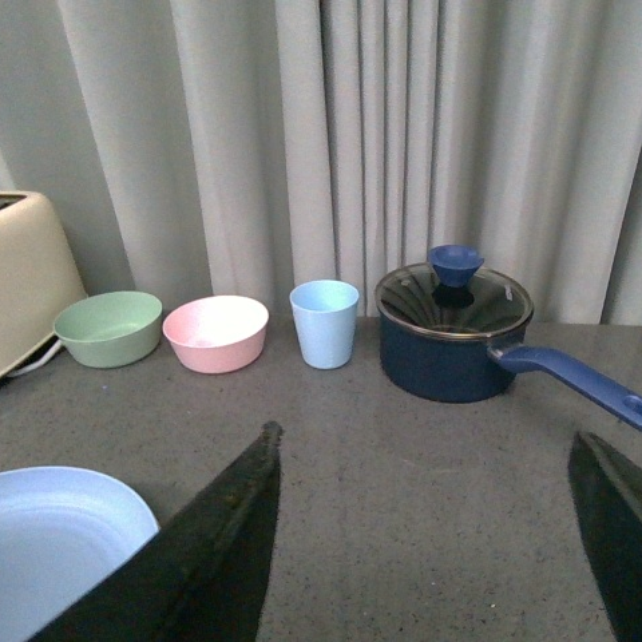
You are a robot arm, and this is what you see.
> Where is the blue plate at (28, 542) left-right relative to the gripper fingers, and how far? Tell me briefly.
Roughly 26.1 centimeters left for the blue plate at (28, 542).
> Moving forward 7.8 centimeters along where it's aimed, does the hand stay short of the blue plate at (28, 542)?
yep
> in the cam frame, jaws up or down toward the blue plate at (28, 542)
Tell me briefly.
Down, toward the blue plate at (28, 542).
